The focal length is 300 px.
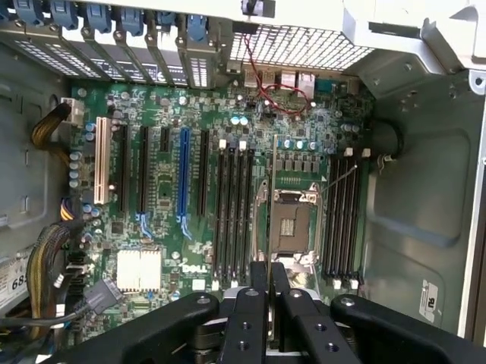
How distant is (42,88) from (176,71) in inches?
4.79

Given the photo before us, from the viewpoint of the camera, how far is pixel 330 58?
26.2cm

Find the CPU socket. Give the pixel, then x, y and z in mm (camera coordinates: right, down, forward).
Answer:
[292, 224], at (56, 44, 338)

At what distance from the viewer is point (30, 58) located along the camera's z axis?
0.241 meters

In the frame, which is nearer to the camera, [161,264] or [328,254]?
[161,264]

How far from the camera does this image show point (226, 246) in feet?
1.078

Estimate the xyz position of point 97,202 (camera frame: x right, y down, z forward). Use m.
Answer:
(-0.146, 0.017, 0.300)

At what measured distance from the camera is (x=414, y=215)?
271mm

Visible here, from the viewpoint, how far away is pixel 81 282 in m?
0.311

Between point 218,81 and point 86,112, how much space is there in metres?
0.139

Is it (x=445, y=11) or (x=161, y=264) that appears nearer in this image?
(x=445, y=11)

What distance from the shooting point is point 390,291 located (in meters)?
0.300

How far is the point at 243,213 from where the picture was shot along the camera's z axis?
1.079ft

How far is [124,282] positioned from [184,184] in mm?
122

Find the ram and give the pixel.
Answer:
(272,190)

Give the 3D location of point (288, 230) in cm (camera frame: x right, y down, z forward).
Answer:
(5.3, 5.1, 33.8)

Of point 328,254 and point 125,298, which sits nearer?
point 125,298

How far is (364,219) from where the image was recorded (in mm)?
348

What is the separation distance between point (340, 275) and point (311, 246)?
0.168ft
